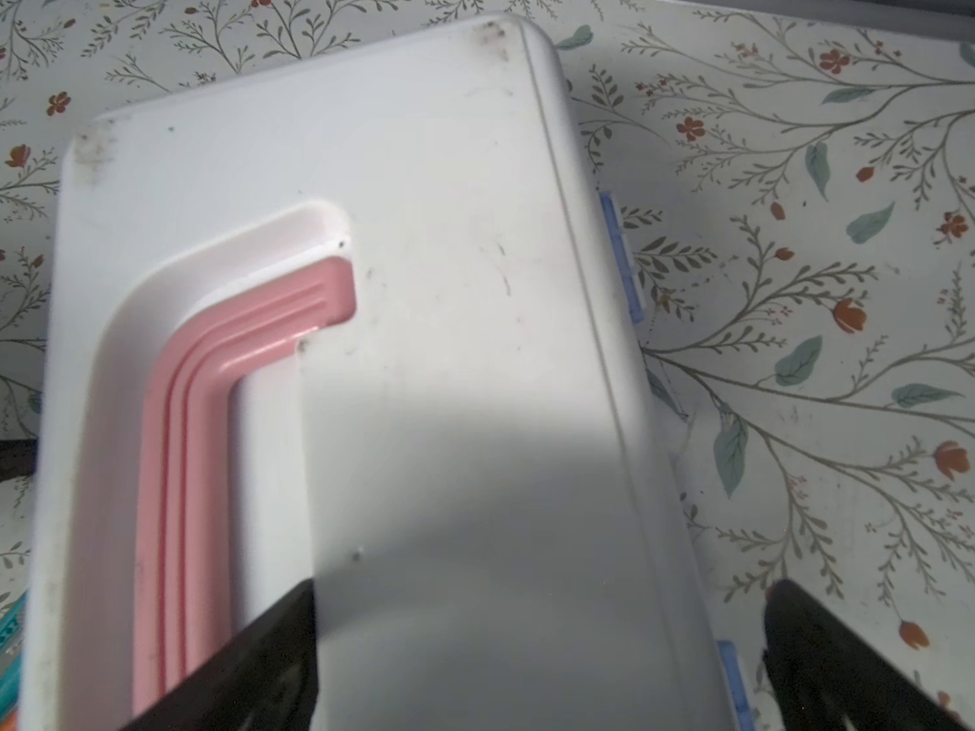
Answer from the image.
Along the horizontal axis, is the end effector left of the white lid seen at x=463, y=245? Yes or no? no
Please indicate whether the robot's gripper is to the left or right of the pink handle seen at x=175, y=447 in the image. right
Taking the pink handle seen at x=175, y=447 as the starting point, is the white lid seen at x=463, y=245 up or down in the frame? up
